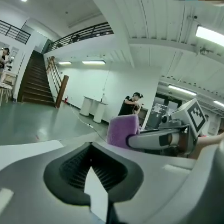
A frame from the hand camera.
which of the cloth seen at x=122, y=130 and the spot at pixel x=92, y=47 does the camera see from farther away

The spot at pixel x=92, y=47.

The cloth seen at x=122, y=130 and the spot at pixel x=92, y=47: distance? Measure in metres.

3.21 metres.

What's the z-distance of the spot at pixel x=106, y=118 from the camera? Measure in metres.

3.34 metres.

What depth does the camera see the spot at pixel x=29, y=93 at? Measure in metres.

1.77 metres.

